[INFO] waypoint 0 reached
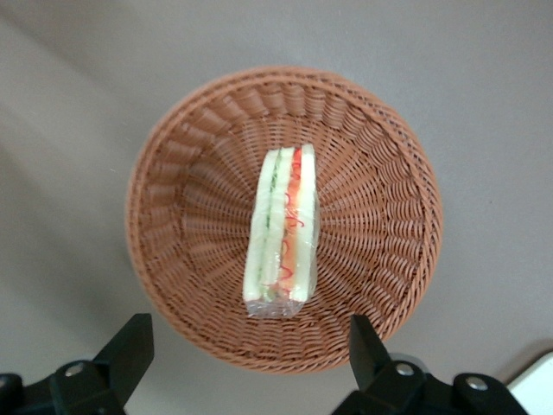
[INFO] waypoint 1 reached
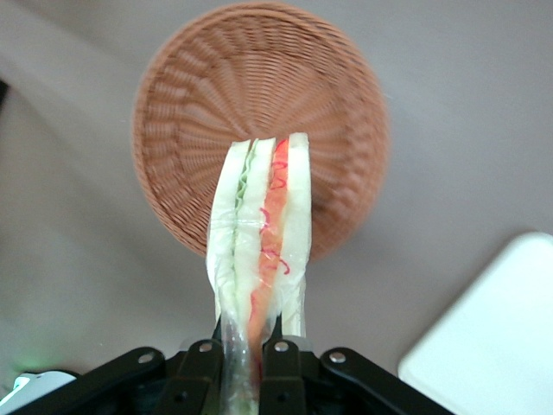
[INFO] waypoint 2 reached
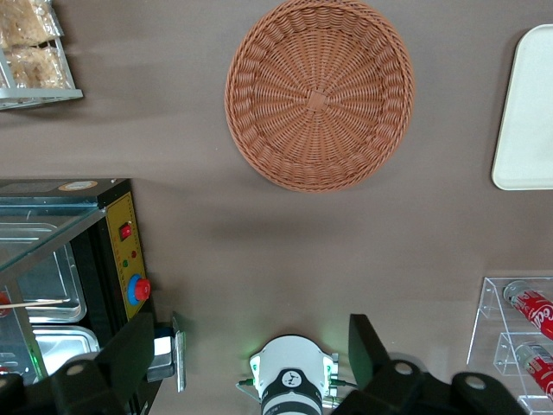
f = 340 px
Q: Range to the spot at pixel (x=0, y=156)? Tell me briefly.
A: About 63 cm from the camera.
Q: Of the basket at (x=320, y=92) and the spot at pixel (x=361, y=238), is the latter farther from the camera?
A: yes
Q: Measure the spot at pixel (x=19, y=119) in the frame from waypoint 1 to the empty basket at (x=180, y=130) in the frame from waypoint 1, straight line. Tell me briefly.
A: They're about 25 cm apart.
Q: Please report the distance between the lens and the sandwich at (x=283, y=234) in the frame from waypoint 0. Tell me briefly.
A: Roughly 26 cm from the viewpoint.
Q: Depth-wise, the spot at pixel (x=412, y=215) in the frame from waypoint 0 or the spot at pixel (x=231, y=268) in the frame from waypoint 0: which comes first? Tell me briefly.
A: The spot at pixel (x=412, y=215) in the frame from waypoint 0 is closer to the camera.
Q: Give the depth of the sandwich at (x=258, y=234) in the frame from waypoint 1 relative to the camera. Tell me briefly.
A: Around 16 cm.
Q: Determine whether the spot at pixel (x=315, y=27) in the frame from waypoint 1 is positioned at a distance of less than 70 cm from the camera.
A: yes
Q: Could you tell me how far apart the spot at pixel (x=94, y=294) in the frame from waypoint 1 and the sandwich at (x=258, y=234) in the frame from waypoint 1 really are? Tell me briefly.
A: Roughly 47 cm in a straight line.
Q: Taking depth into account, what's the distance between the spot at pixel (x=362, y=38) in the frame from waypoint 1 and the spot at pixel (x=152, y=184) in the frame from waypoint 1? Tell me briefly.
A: Looks like 30 cm.
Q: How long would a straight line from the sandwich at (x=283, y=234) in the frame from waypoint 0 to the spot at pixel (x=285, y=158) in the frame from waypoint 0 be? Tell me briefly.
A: About 8 cm.
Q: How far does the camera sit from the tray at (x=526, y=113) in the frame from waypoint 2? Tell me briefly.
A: That's 57 cm.
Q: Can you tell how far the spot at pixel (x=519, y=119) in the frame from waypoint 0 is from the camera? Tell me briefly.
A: I'd say 33 cm.
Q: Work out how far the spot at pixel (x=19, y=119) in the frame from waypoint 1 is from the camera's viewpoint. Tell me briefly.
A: Depth: 48 cm.
